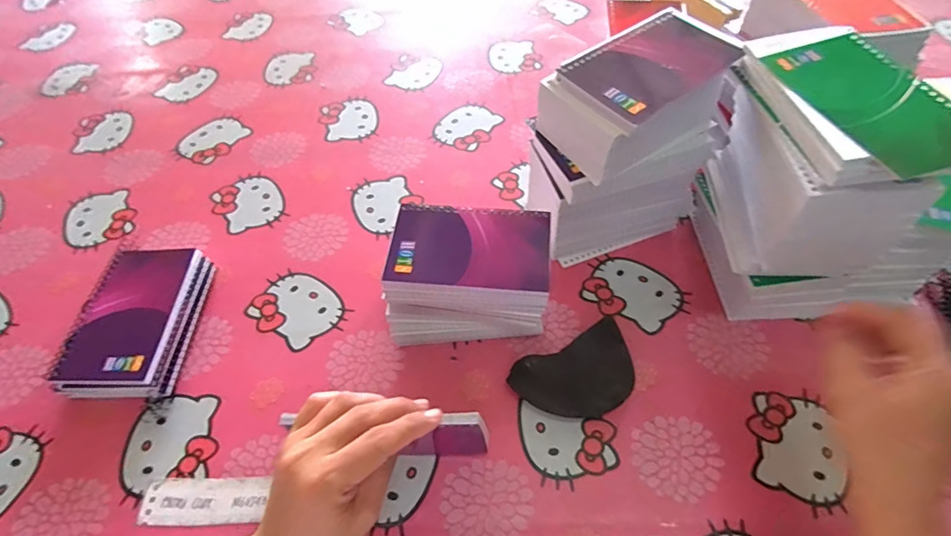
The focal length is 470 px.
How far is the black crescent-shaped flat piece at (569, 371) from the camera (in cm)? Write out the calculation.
Opposite edges: (519, 398), (626, 344)
Real span ~ 10.0 cm
Span in the image = sqrt((626 - 519)**2 + (398 - 344)**2) = 120 px
Distance = focal length * real span / span in the image = 470 * 10.0 / 120 = 39.2 cm
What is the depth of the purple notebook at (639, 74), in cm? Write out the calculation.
Opposite edges: (556, 72), (742, 49)
Real span ~ 14.4 cm
Span in the image = sqrt((742 - 556)**2 + (72 - 49)**2) = 187 px
Distance = focal length * real span / span in the image = 470 * 14.4 / 187 = 36.2 cm
